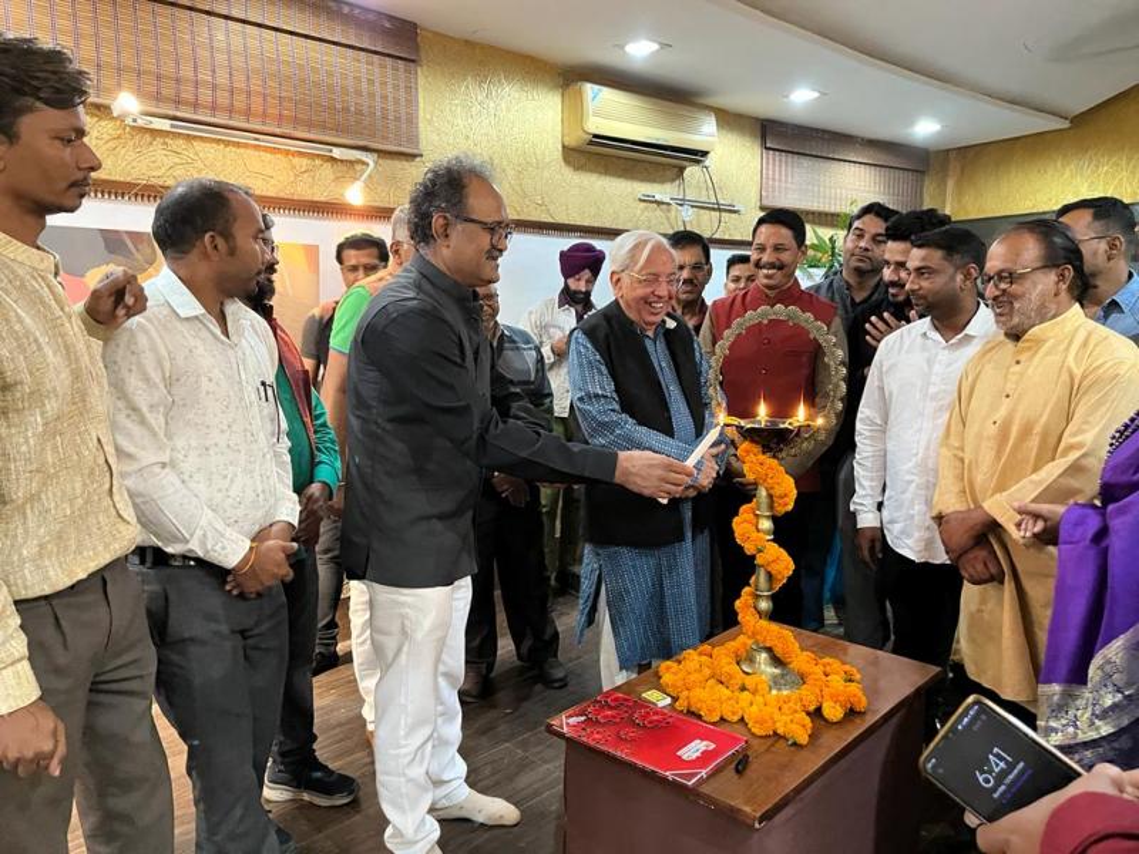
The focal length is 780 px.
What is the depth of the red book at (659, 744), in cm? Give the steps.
Edges: (549, 722), (745, 745)
Real size ≈ 37.2 cm
Size in pixels = sqrt((745 - 549)^2 + (745 - 722)^2) = 197 px
Depth = focal length * real size / size in pixels = 780 * 37.2 / 197 = 147.3 cm
